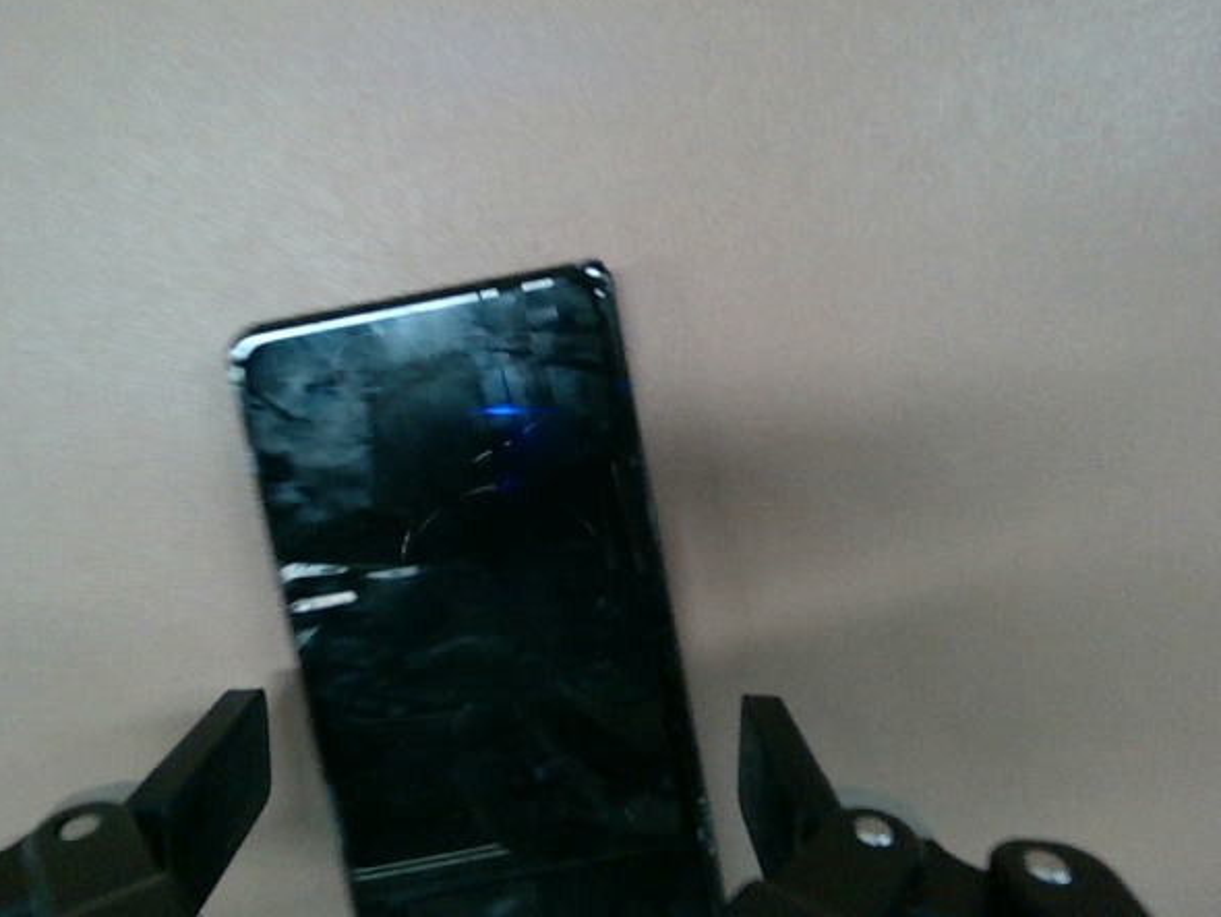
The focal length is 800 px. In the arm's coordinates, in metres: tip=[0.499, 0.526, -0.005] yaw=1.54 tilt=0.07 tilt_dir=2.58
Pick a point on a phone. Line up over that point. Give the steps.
Phone: pixel (477, 607)
Spot straight below the gripper: (511, 714)
Gap right in the picture: about -0.006 m
Gap up in the picture: about 0.026 m
Picture right, in the arm's axes = (cos(yaw), sin(yaw)) = (cos(1.54), sin(1.54)) = (0.031, 1.000)
Picture up, in the arm's axes = (-sin(yaw), cos(yaw)) = (-1.000, 0.031)
Move = gap right * picture right + gap up * picture up = -0.006 * (0.031, 1.000) + 0.026 * (-1.000, 0.031) = (-0.026, -0.005) m
New position = tip + move = (0.499, 0.526) + (-0.026, -0.005) = (0.473, 0.521) m
Distance to move = sqrt((-0.026)^2 + (-0.005)^2) = 0.026 m
Lined up before moving (within 0.02 m)? 0.026 >= 0.02, so no
